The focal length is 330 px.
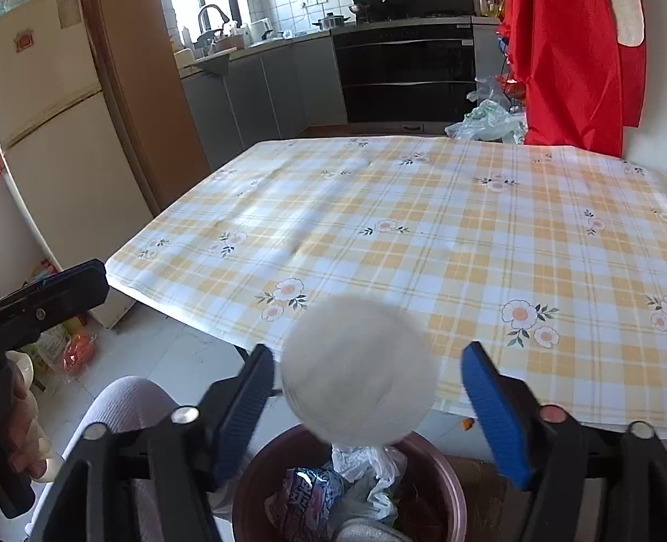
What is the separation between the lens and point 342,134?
217.3 cm

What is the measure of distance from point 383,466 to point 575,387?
20.6 centimetres

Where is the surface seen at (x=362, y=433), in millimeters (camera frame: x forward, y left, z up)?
(107, -9, -57)

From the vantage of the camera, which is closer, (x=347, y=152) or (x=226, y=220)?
(x=226, y=220)

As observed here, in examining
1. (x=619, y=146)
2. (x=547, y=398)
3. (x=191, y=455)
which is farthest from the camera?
(x=619, y=146)

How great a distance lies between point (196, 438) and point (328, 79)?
2.347 m

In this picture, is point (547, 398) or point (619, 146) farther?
point (619, 146)

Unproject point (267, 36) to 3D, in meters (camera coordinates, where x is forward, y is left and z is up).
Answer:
(2.003, 0.544, 1.732)

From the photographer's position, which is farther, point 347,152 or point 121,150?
point 121,150

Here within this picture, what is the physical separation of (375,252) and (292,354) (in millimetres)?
312

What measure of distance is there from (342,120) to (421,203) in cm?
194.8

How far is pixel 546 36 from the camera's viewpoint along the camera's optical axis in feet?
1.344

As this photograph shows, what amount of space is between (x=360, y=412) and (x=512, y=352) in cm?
22.6

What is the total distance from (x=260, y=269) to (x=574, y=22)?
699 millimetres

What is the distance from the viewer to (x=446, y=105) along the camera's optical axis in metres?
1.827

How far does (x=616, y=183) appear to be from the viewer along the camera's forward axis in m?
0.429

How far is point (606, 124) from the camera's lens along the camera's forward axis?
0.445m

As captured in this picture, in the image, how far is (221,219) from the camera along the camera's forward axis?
1.912 feet

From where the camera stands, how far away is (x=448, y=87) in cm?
173.5

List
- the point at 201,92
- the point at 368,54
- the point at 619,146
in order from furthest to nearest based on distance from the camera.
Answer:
the point at 368,54 > the point at 201,92 > the point at 619,146

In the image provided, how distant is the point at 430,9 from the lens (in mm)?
1709

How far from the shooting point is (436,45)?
1577 millimetres

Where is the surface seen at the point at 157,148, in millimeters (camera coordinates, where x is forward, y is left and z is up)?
(1179, 742, 495)
